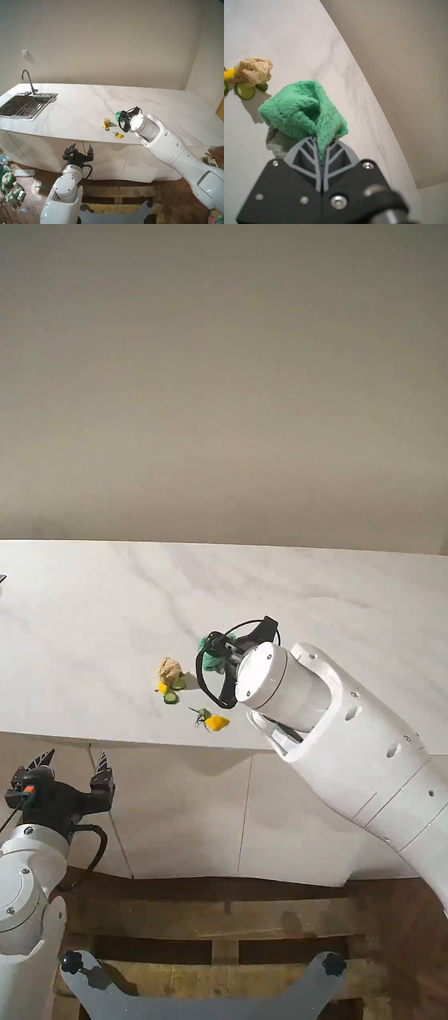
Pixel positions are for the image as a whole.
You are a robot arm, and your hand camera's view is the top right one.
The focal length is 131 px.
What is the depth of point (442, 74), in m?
0.681
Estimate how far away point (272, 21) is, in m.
0.319
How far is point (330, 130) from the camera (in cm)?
9.4
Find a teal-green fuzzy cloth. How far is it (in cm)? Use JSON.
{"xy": [299, 110], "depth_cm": 10.3}
